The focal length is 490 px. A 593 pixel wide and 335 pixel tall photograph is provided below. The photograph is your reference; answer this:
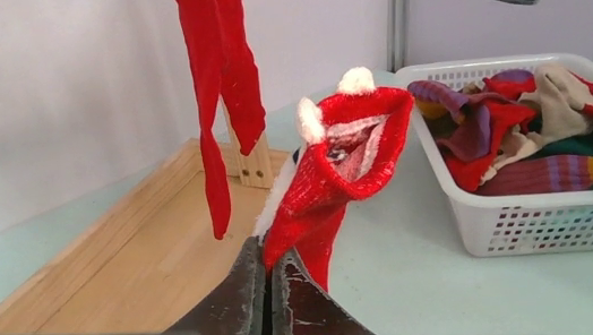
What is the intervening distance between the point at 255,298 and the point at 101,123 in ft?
2.143

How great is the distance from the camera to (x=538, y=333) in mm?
440

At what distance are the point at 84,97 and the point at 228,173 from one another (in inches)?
8.73

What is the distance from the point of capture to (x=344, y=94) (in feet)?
0.433

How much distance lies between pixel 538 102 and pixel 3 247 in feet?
2.250

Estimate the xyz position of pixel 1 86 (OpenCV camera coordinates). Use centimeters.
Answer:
(-36.3, -9.9, 58.4)

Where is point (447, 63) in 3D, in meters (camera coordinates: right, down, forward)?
(0.220, -0.151, 0.729)

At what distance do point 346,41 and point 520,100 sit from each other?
427mm

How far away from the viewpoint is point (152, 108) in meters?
0.728

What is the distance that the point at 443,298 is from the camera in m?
0.485

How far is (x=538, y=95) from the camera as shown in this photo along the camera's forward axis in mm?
577

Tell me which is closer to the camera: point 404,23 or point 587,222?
point 587,222

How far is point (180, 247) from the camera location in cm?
57.7

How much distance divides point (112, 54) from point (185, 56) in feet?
0.365

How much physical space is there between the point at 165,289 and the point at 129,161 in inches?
11.12

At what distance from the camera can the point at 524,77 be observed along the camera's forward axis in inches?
27.56

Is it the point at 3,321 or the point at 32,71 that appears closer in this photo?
the point at 3,321

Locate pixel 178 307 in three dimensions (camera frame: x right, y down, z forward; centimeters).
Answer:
(-12.4, 14.6, 49.7)

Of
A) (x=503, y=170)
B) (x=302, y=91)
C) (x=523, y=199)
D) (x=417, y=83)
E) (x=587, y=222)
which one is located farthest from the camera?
(x=302, y=91)

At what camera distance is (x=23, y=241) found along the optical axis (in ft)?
2.040

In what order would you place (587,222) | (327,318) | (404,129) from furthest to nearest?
(587,222) → (404,129) → (327,318)

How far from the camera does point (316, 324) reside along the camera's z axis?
8.2 cm

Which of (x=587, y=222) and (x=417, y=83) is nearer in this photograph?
(x=587, y=222)
